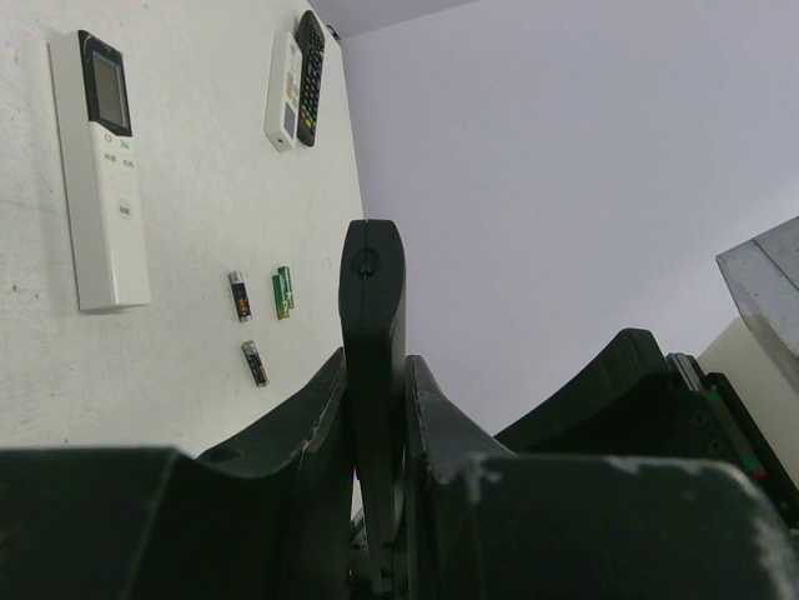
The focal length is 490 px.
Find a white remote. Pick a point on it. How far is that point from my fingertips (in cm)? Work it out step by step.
Where the fingertips would meet: at (380, 362), depth ≈ 14.9 cm
White remote: at (106, 169), depth ≈ 26.4 cm
Forward = object depth - fingertip depth = 26.4 - 14.9 = 11.5 cm
Right of the fingertips ≈ -15.3 cm
Down from the fingertips ≈ -9.1 cm
Total distance = √(forward² + right² + down²) = √(11.5² + (-15.3)² + (-9.1)²) = 21.2 cm
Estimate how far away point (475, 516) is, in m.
0.031
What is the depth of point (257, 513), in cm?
4.8
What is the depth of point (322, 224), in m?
0.630
